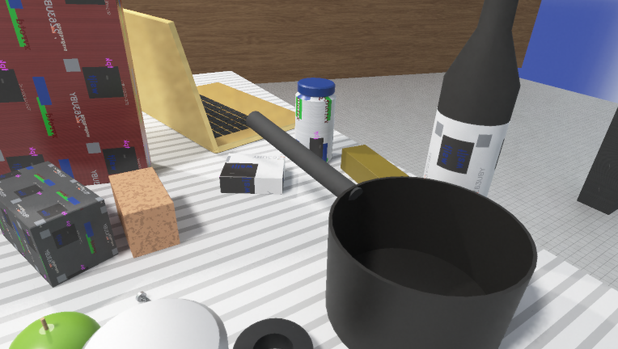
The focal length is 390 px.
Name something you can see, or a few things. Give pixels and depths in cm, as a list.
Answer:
- box (253, 174): 53.5 cm
- pot (418, 255): 42.8 cm

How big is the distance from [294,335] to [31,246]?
26.2 cm

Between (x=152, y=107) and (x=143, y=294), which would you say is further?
(x=152, y=107)

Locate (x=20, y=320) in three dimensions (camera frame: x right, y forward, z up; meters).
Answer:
(-0.251, 0.344, -0.128)

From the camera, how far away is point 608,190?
1.95 m

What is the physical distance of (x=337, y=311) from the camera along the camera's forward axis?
1.065 feet

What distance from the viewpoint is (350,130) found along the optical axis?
288.8 cm

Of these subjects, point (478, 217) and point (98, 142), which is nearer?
point (478, 217)

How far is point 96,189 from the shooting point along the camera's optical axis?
53.8cm

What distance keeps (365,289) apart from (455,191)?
0.17 m

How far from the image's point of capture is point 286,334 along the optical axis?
1.031 ft

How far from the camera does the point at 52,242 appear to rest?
1.190ft

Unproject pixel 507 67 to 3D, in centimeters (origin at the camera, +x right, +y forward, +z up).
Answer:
(19.1, 36.6, 10.3)

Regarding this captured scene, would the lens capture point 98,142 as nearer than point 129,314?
No

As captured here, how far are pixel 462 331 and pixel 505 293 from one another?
0.04 meters

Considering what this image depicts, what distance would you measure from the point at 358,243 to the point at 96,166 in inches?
14.69

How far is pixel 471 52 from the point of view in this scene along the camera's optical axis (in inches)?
14.78

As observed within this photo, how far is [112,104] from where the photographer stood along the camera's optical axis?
0.51m
